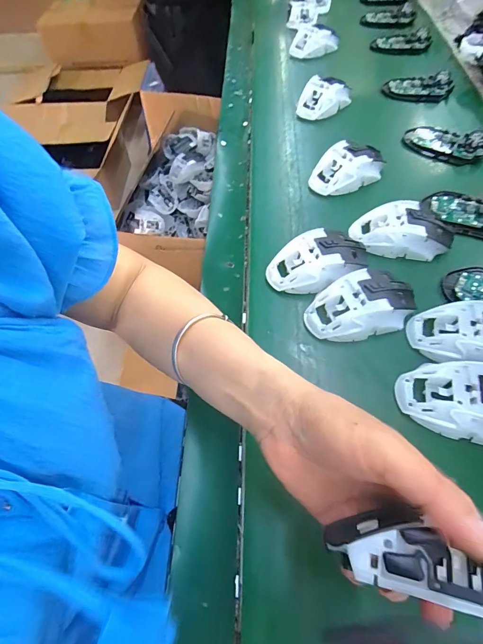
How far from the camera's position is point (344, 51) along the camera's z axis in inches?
28.30

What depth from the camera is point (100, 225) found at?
0.247 m

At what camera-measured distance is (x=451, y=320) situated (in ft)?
1.100

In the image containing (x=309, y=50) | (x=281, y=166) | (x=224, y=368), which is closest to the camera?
(x=224, y=368)

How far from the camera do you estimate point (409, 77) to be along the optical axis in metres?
0.608

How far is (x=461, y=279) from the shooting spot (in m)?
0.381

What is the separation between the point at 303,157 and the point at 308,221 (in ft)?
0.402

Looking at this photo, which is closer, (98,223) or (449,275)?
(98,223)

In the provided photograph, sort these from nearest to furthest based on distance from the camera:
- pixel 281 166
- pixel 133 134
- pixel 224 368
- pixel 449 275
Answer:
pixel 224 368 < pixel 449 275 < pixel 281 166 < pixel 133 134

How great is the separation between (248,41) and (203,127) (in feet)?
0.935

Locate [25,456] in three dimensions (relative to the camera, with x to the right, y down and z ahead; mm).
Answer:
(-119, 74, 190)

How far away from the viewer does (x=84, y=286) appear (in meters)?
0.256

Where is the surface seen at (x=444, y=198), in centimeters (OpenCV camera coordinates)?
(26.5, -16.2, 45.0)

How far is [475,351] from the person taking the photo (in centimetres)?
31.6

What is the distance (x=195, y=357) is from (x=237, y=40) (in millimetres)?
770

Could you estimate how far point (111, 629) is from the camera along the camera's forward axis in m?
0.186

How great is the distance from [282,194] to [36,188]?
0.356m

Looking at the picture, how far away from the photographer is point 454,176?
1.646 feet

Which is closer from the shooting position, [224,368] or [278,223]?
[224,368]

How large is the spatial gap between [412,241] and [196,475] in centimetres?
33.8

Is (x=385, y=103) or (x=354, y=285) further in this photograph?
(x=385, y=103)

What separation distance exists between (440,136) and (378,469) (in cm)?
54.9

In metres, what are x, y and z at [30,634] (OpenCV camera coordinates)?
(-0.113, 0.168, 0.185)
